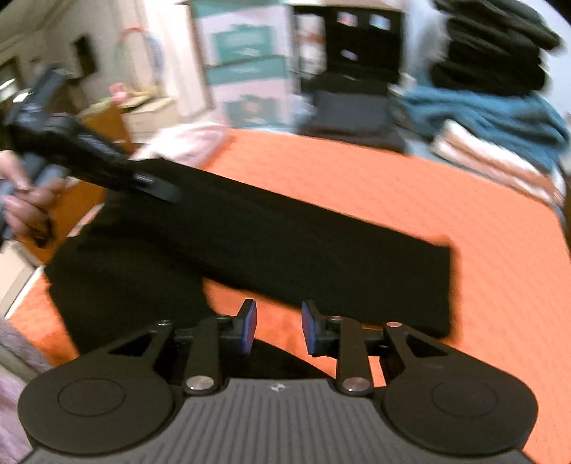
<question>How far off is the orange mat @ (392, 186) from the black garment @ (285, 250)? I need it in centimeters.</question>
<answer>19.5 cm.</answer>
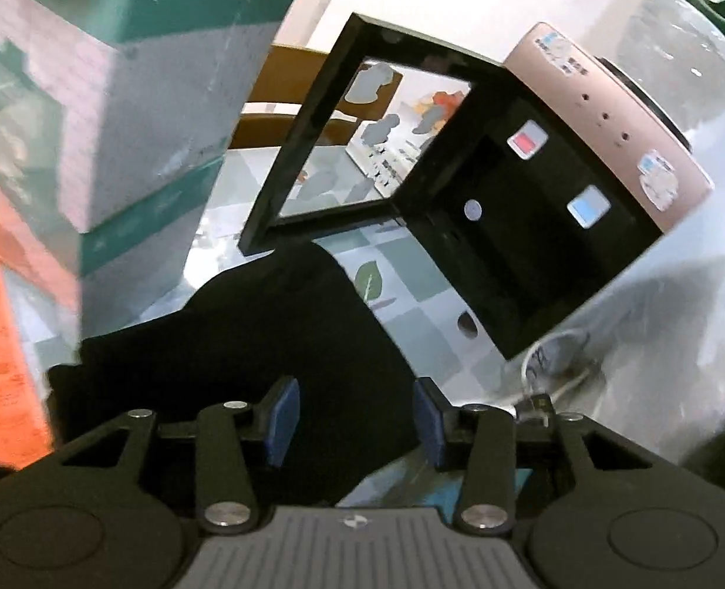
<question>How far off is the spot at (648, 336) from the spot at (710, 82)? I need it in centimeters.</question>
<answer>32.3 cm.</answer>
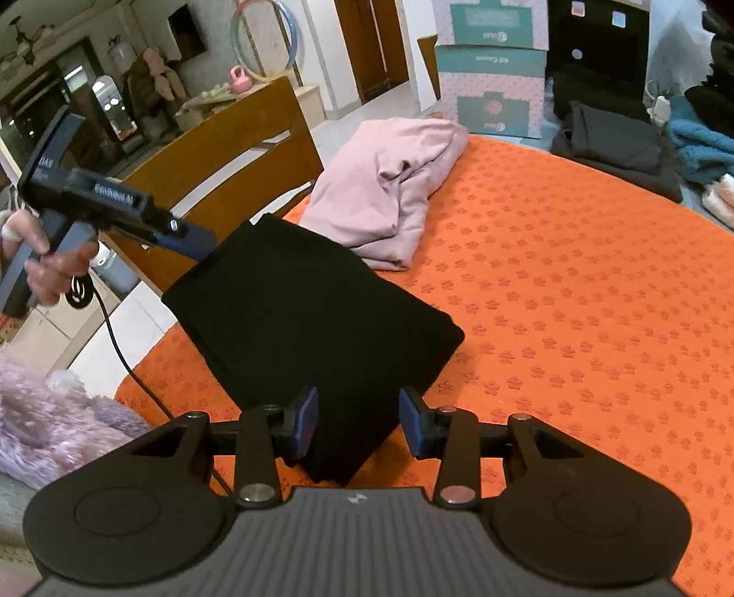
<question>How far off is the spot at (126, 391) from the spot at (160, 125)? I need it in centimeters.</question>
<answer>436.1 cm.</answer>
